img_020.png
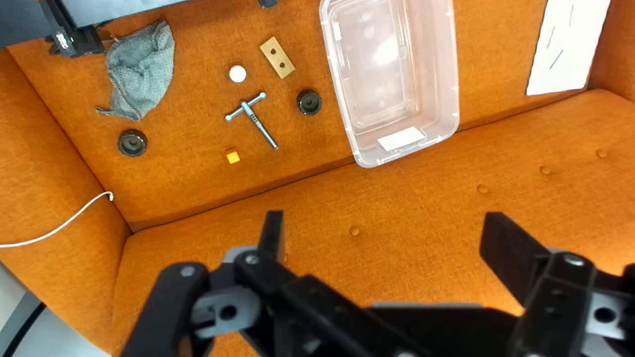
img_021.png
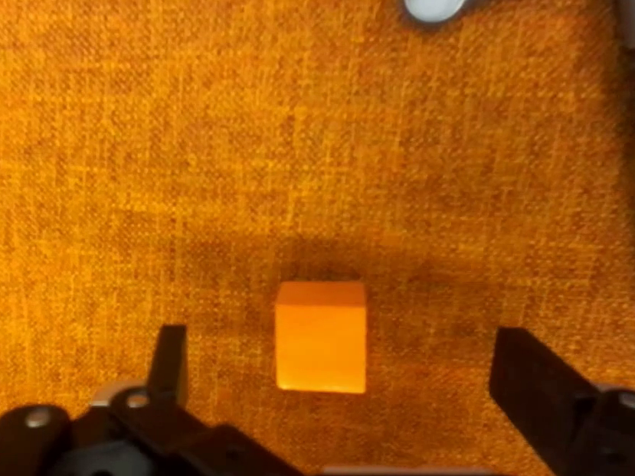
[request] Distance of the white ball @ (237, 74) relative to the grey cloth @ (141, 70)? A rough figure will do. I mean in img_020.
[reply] approx 0.20m
